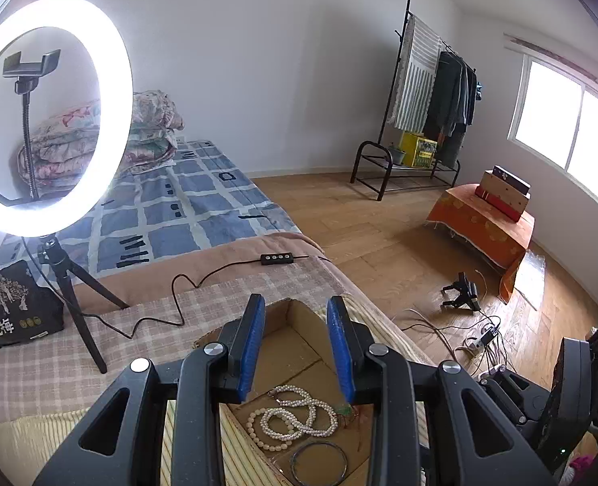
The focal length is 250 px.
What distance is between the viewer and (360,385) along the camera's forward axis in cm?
6.5

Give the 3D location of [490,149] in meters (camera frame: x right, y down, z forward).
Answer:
(2.121, -1.011, 1.981)

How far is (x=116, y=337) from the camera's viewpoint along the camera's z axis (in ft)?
0.960

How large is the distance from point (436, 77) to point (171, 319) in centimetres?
229.4

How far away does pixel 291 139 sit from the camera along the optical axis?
1664mm

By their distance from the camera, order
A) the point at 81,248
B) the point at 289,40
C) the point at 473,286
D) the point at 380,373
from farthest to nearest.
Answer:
the point at 289,40 > the point at 473,286 > the point at 81,248 > the point at 380,373

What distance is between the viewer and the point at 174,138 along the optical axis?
83.9 centimetres

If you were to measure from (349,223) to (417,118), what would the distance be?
111.6cm

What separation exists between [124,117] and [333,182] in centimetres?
177.4

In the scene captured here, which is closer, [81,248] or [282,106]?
[81,248]

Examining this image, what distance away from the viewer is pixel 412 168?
6.030 feet

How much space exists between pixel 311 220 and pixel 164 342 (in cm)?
108.1

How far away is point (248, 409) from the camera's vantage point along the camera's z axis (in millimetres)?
257

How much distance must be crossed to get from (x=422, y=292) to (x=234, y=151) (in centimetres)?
135.4

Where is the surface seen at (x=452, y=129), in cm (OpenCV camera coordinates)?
(127.1, -92.8, 159.3)

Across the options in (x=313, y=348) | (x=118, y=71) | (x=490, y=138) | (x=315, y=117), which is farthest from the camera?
(x=490, y=138)

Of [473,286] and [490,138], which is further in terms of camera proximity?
[490,138]

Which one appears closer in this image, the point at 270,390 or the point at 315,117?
the point at 270,390

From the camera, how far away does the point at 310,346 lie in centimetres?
35.1

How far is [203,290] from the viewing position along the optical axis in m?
0.414

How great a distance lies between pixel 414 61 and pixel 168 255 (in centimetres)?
190.2

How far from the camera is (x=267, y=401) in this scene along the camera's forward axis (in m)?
0.271

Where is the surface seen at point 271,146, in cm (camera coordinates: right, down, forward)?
(-18.5, -66.5, 161.1)
